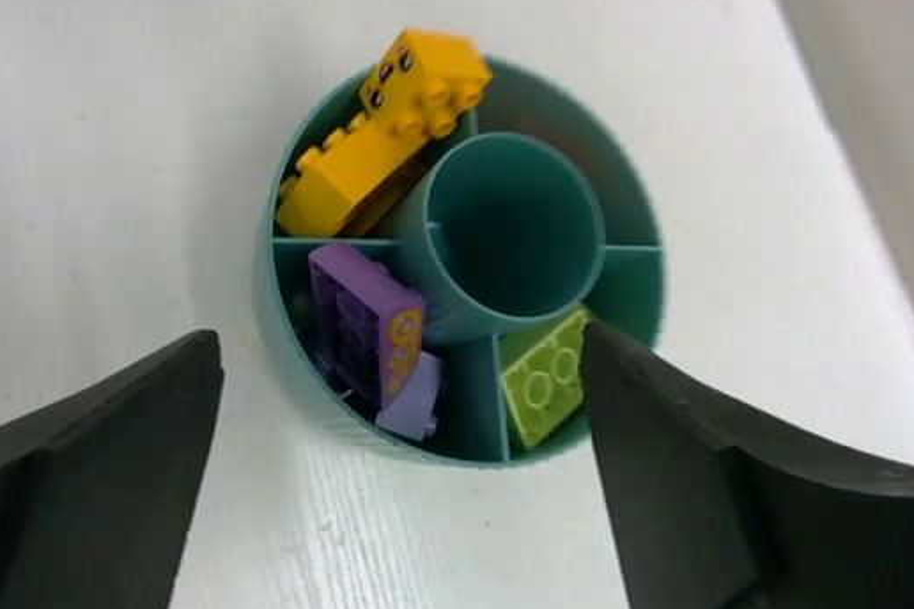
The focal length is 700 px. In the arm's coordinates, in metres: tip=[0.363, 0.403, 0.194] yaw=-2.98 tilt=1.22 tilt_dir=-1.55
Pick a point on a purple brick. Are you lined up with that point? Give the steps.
Purple brick: pixel (369, 317)
Where the gripper would land if lowered vertically: (323, 388)
Error right in the picture ≈ 0.009 m
Error up in the picture ≈ 0.019 m
Picture right, in the arm's axes = (cos(yaw), sin(yaw)) = (cos(-2.98), sin(-2.98)) = (-0.987, -0.161)
Picture up, in the arm's axes = (-sin(yaw), cos(yaw)) = (0.161, -0.987)
Move = error right × picture right + error up × picture up = 0.009 × (-0.987, -0.161) + 0.019 × (0.161, -0.987) = (-0.006, -0.020) m
Target = tip + move = (0.363, 0.403) + (-0.006, -0.020) = (0.357, 0.383) m
Length of the move = √((-0.006)² + (-0.020)²) = 0.021 m
Lined up (within 0.02 m)? 0.021 ≥ 0.02, so no
